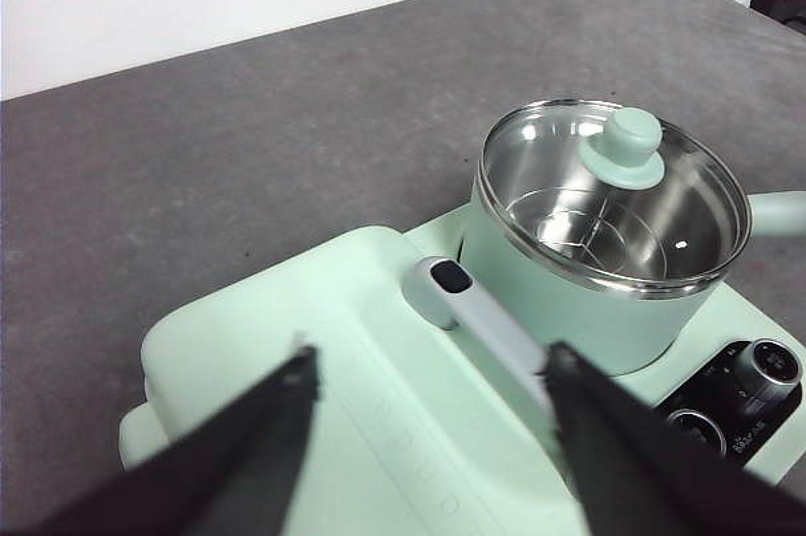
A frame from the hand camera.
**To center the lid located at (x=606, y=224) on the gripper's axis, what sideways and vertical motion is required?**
In the end effector's frame, pointing the fingers straight at the lid located at (x=606, y=224) calls for a shift of 4.5 inches to the right and 3.0 inches down.

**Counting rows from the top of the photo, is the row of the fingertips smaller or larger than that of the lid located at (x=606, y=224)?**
The row number is larger for the fingertips.

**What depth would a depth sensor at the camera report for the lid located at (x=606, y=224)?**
Looks like 16.1 inches.

